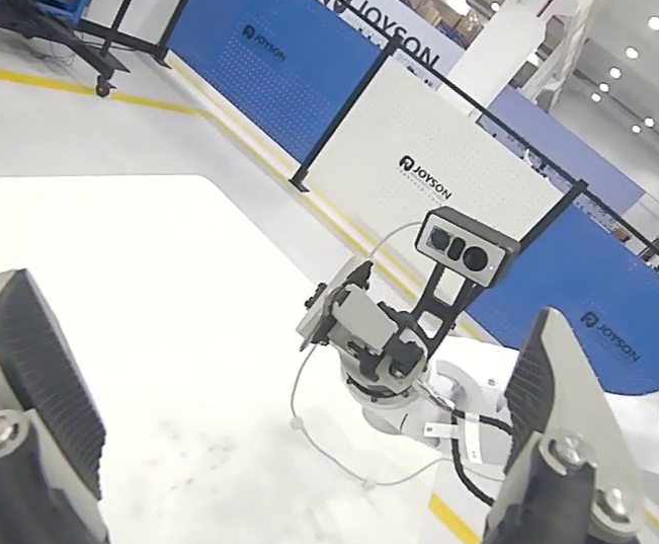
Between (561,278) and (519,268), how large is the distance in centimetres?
24.8

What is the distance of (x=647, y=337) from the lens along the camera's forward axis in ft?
9.71

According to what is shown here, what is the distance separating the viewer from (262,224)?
2.71 meters

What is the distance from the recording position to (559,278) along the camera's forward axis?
3.06m

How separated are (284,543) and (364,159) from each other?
119.97 inches

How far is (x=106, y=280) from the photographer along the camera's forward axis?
1.610 ft

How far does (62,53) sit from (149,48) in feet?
3.40

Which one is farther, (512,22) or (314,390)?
(512,22)

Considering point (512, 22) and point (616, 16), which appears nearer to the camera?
point (512, 22)

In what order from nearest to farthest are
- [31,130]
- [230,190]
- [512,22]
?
[31,130] → [230,190] → [512,22]

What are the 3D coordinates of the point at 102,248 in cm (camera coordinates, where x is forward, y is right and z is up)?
(52.3, -25.2, 2.6)

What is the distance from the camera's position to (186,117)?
315.6 cm

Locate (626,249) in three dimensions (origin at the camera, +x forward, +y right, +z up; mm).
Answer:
(2913, 1748, 131)

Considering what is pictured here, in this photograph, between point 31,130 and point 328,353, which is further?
point 31,130

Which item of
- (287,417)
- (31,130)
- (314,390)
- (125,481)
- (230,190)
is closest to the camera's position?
(125,481)

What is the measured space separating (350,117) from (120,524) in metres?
3.17

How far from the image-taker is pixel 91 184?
598mm

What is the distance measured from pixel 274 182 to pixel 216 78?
911mm

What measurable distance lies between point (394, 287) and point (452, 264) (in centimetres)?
294.5

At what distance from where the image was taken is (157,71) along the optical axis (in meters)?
3.44

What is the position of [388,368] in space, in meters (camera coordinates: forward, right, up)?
(0.358, 0.043, -0.071)

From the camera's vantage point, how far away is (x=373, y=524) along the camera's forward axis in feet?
1.65

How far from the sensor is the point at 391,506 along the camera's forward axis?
1.793ft
